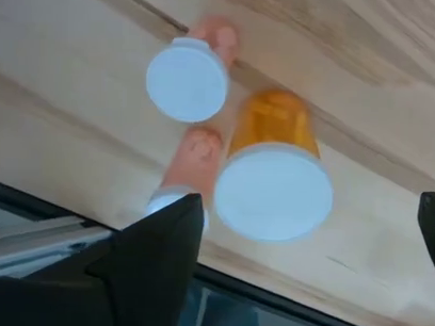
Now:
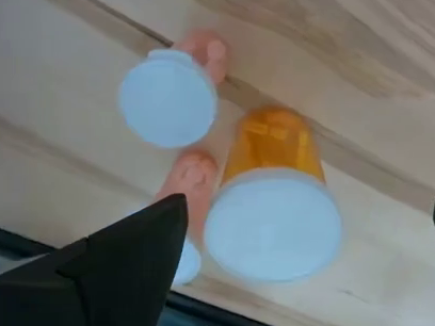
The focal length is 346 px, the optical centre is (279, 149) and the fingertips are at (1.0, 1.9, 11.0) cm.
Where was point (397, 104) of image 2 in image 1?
[388, 91]
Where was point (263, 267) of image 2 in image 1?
[261, 228]
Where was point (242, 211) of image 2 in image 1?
[246, 178]
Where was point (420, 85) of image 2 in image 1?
[409, 74]
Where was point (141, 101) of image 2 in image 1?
[165, 82]
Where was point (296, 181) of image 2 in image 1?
[294, 156]
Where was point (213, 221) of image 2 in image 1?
[220, 186]
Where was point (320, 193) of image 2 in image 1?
[315, 167]
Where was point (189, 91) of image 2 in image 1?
[206, 74]
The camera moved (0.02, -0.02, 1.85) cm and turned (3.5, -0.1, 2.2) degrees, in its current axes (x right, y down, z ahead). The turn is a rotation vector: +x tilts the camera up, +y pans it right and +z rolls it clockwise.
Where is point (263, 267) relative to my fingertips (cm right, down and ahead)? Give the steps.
Same point in image 1: (261, 228)
Lens distortion: small
Without the rotation = (261, 228) rotated by (-3.5, 0.1, -2.2) degrees = (265, 251)
Parallax in y = 251 - 267 = -16 px
Pixels from centre = 251 - 149 = 102 px
Depth = (focal length * move down - pixels from centre * move ahead) / parallax = (346 * (-0.02) - 102 * 1.85) / (-16) = (-6.92 - 188.7) / (-16) = -195.62 / (-16) = 12.2 cm
Right of the camera = (x - centre x) * depth / focal length = (263 - 279) * 12.2 / 346 = -0.6 cm
Down from the camera = (y - centre y) * depth / focal length = (267 - 149) * 12.2 / 346 = 4.2 cm
Offset = (right, down, depth) - fingertips = (-0.6, 4.2, 12.2) - (1.0, 1.9, 11.0) = (-1.6, 2.3, 1.2) cm
If I closed now, would that point be between the fingertips? no
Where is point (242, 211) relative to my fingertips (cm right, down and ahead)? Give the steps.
Same point in image 1: (246, 178)
Lens distortion: small
Without the rotation = (246, 178) rotated by (-3.5, 0.1, -2.2) degrees = (248, 201)
Parallax in y = 201 - 211 = -10 px
Pixels from centre = 201 - 149 = 52 px
Depth = (focal length * move down - pixels from centre * move ahead) / parallax = (346 * (-0.02) - 52 * 1.85) / (-10) = (-6.92 - 96.2) / (-10) = -103.12 / (-10) = 10.3 cm
Right of the camera = (x - centre x) * depth / focal length = (242 - 279) * 10.3 / 346 = -1.1 cm
Down from the camera = (y - centre y) * depth / focal length = (211 - 149) * 10.3 / 346 = 1.8 cm
Offset = (right, down, depth) - fingertips = (-1.1, 1.8, 10.3) - (1.0, 1.9, 11.0) = (-2.1, -0.1, -0.7) cm
If I closed now, would that point be between the fingertips? maybe
